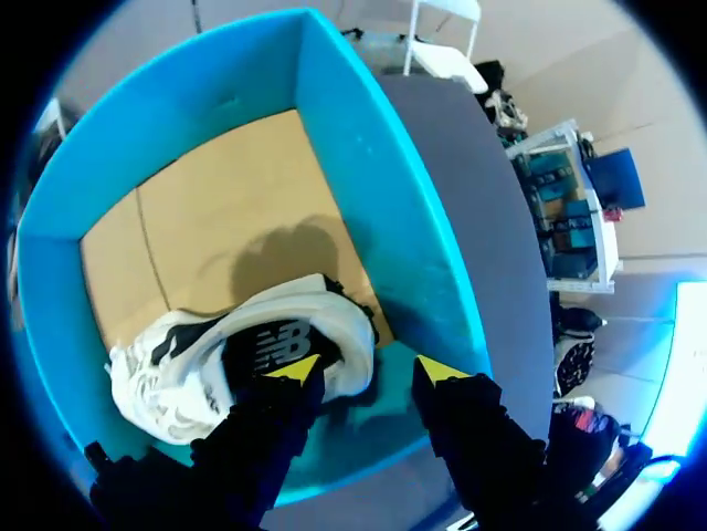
Estimate the distance from the camera to pixel (206, 262). about 7.3 inches
What's farther from the viewpoint: pixel (359, 210) or pixel (550, 224)? pixel (550, 224)
Tell me which of pixel (518, 165) and pixel (314, 238) sits nearer to the lens. pixel (314, 238)
